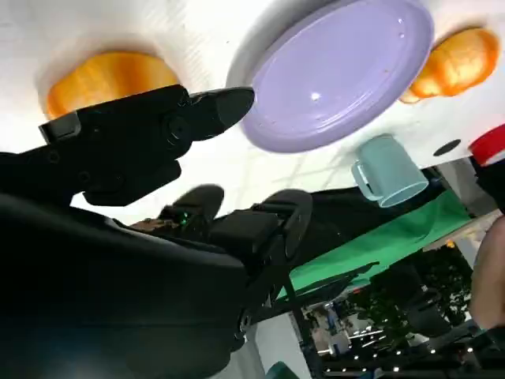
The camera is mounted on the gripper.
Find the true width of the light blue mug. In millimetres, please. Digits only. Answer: 88
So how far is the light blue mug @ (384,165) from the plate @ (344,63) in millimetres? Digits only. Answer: 200
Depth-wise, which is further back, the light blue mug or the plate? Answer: light blue mug
